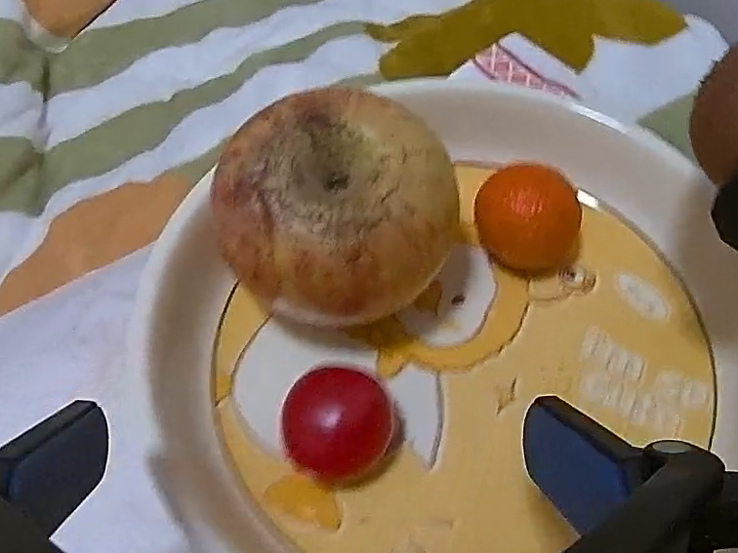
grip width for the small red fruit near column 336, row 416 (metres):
0.03
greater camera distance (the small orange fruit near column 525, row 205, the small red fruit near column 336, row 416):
small orange fruit
